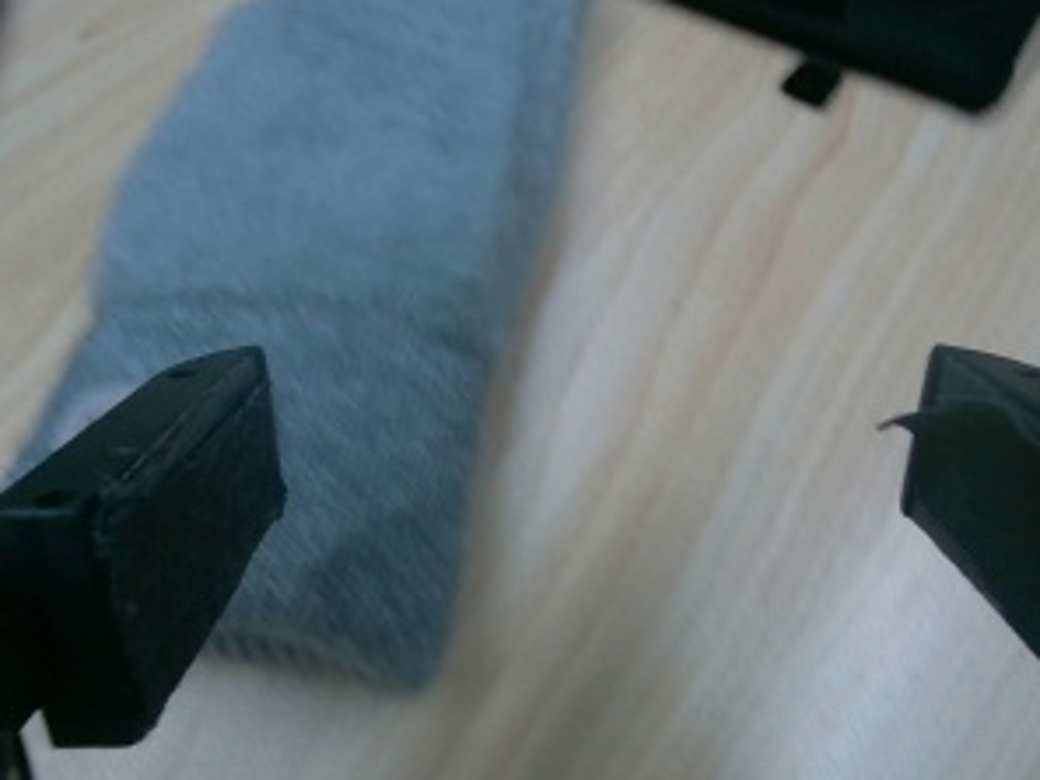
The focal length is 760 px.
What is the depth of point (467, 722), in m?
0.137
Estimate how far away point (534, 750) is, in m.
0.135
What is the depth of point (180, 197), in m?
0.179
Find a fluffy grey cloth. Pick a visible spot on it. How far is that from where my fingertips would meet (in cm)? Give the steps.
Where the fingertips would meet: at (610, 412), depth ≈ 11.2 cm
Fluffy grey cloth: at (327, 218), depth ≈ 17.4 cm
Forward = object depth - fingertip depth = 17.4 - 11.2 = 6.2 cm
Right of the fingertips ≈ -5.9 cm
Down from the fingertips ≈ -4.3 cm
Distance = sqrt(forward^2 + right^2 + down^2) = sqrt(6.2^2 + (-5.9)^2 + (-4.3)^2) = 9.6 cm
